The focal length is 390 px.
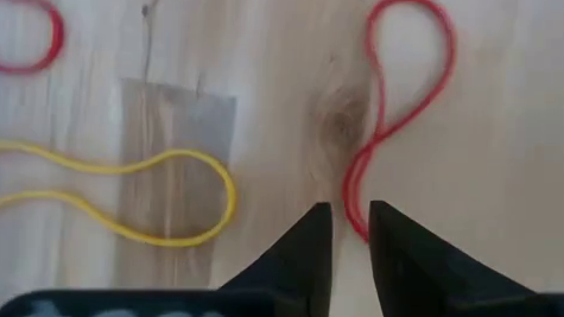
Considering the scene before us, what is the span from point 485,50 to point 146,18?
4.52 inches

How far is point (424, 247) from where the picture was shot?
74 mm

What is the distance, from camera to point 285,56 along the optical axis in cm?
13.0

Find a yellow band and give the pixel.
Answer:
[115,189]

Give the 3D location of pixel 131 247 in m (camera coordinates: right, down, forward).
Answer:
(-0.052, 0.031, 0.139)

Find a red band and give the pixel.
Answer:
(411, 90)

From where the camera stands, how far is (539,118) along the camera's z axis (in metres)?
0.123

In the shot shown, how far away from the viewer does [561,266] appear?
125mm

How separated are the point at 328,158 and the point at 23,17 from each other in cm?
11.4

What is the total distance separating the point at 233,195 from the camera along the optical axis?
0.438 ft

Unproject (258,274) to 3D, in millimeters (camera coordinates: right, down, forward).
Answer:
(-4, 20, 66)

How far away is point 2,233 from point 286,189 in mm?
100

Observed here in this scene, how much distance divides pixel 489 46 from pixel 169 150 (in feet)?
0.375

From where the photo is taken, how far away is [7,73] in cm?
13.8

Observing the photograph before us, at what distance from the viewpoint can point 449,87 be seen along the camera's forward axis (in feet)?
0.411

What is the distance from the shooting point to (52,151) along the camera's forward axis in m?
0.139
